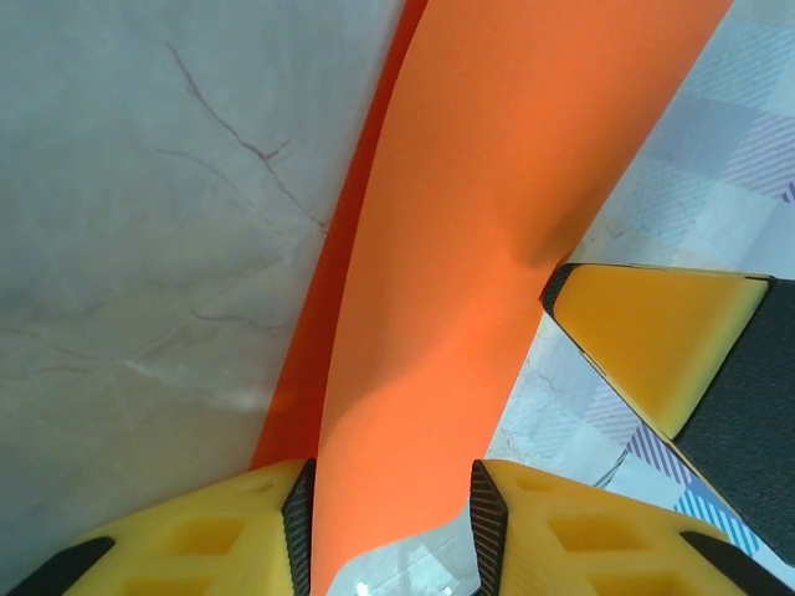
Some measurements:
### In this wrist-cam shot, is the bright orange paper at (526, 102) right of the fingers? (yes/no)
Yes

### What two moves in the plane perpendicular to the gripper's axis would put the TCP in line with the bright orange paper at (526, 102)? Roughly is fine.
Right: 2 cm, up: 7 cm

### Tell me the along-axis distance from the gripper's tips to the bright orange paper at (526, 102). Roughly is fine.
3 cm

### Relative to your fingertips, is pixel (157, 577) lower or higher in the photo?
Lower

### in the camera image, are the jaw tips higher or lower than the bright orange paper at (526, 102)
Lower

